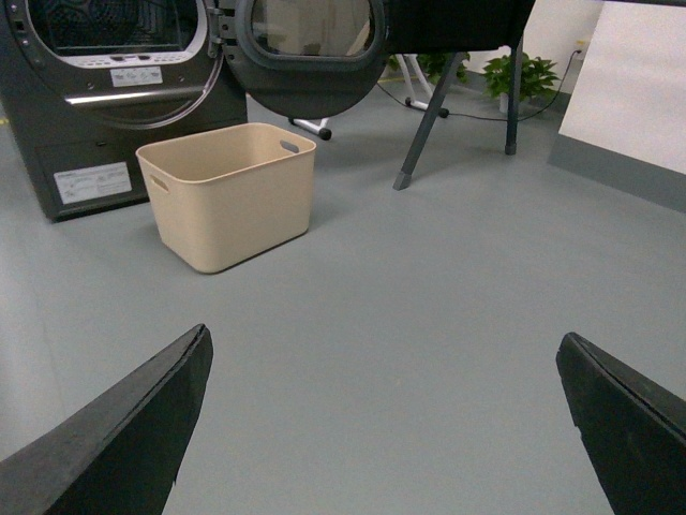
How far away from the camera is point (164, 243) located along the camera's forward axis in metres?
1.106

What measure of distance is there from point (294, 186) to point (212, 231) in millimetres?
241

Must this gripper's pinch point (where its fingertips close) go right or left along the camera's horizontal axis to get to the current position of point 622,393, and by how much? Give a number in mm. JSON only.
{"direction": "right", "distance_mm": 43}

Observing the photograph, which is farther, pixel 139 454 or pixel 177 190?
pixel 177 190

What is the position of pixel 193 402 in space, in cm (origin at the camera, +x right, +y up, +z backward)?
(-3.2, -2.9, -9.0)

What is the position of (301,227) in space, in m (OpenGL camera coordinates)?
(-0.112, 0.098, -1.179)

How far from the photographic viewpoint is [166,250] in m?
1.091

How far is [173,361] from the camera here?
0.083 metres

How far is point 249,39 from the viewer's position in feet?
3.759

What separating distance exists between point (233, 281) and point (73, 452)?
950 millimetres

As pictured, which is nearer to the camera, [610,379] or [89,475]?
[89,475]

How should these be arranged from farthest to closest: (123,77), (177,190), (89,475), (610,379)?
(123,77) > (177,190) > (610,379) > (89,475)

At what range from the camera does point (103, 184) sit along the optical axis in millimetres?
1180

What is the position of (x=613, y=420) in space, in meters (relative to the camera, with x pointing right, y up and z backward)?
(0.052, -0.030, -0.081)

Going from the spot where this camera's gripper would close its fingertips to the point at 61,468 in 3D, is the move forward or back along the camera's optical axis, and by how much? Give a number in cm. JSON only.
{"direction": "back", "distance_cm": 4.3}

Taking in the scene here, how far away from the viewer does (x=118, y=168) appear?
1183 millimetres

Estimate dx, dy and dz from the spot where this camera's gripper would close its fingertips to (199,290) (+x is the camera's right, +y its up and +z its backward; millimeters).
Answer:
(-326, -38, -848)

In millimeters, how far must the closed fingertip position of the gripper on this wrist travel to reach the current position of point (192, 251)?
969

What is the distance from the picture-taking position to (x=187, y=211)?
0.939m

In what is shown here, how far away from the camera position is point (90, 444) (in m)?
0.063

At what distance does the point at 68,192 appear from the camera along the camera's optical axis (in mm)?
1140

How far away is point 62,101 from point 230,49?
44.6 centimetres

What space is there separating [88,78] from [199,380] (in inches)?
48.99

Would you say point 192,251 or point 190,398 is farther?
point 192,251

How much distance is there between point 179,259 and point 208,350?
3.383 ft

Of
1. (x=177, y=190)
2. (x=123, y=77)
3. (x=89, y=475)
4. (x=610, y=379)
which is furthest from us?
(x=123, y=77)
